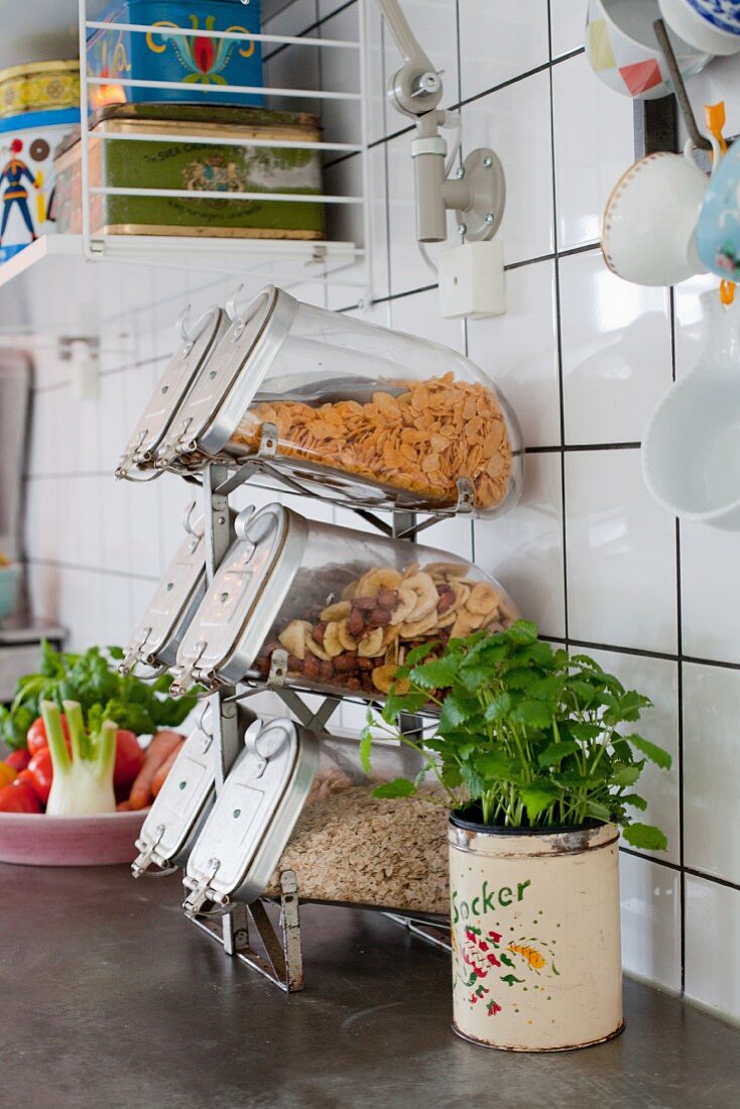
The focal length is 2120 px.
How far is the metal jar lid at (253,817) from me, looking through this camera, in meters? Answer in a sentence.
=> Along the camera's viewing axis, the metal jar lid at (253,817) is 1.376 meters out.
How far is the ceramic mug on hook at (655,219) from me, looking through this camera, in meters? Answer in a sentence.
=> Along the camera's viewing axis, the ceramic mug on hook at (655,219) is 1.219 meters out.
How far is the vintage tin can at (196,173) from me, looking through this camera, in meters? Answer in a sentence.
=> Along the camera's viewing axis, the vintage tin can at (196,173) is 1.640 meters out.
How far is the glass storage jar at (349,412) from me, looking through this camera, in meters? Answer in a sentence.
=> Along the camera's viewing axis, the glass storage jar at (349,412) is 1.395 meters out.
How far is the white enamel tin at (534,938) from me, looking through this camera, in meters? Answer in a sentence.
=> Along the camera's viewing axis, the white enamel tin at (534,938) is 1.248 meters out.
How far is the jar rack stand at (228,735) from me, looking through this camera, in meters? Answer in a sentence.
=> Along the camera's viewing axis, the jar rack stand at (228,735) is 1.463 meters out.
